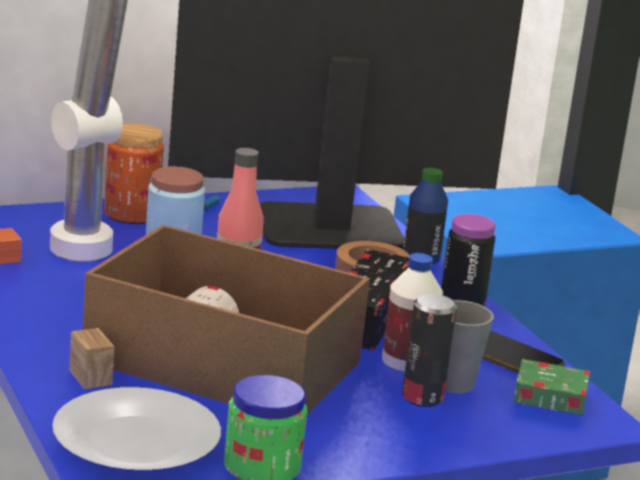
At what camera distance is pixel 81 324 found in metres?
2.131

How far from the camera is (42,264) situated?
229.9cm

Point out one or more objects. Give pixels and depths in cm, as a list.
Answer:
- bottle (427, 216): 241.0 cm
- block (91, 358): 195.1 cm

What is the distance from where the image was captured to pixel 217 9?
2.371 metres

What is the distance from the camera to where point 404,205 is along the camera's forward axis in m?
3.399

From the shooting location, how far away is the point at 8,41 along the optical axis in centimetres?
240.2

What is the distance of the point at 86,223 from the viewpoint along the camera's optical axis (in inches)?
91.16

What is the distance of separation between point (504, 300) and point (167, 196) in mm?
1093

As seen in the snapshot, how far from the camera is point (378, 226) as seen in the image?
8.328ft

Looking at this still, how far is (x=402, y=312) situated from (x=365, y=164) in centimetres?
48.1

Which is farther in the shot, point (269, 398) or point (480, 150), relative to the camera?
point (480, 150)

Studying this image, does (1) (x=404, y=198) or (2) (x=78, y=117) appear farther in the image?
(1) (x=404, y=198)

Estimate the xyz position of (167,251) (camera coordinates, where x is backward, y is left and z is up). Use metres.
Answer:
(-2.166, 0.204, -0.015)

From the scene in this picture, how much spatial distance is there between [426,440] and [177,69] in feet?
2.488

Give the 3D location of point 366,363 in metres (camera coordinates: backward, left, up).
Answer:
(-2.107, -0.061, -0.161)

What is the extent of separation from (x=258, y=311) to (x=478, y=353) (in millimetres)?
304

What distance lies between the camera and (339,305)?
6.482 ft
